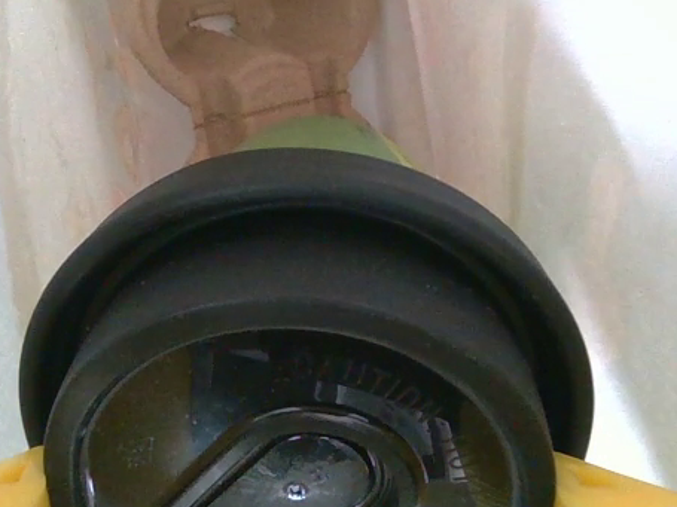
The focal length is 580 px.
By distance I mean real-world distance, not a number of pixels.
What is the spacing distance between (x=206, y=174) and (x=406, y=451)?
1.79 inches

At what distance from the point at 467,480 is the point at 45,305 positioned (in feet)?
0.211

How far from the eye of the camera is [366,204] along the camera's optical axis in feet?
0.245

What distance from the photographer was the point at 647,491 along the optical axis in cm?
7.8

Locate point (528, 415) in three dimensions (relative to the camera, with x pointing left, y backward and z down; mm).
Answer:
(-23, -71, 19)

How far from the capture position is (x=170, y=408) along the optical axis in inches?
2.99

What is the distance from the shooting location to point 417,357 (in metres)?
0.066

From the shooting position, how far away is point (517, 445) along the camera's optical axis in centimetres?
7.2

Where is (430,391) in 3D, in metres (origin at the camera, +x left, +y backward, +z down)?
(-0.012, -0.074, 0.018)

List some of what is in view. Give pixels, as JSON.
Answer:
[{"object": "pulp tray", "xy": [255, 30]}]

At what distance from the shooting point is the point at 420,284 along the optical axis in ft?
0.236

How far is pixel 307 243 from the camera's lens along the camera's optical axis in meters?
0.073

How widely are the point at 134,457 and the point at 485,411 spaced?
4.7 cm

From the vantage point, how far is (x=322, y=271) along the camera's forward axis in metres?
0.069

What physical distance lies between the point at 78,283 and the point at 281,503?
0.043 metres
